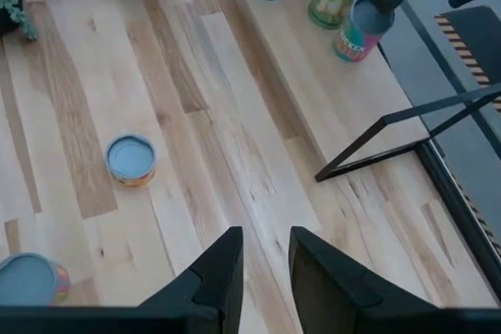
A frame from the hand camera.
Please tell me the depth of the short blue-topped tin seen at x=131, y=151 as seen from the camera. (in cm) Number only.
44.3

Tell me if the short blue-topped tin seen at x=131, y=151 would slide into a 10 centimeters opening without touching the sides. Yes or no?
yes

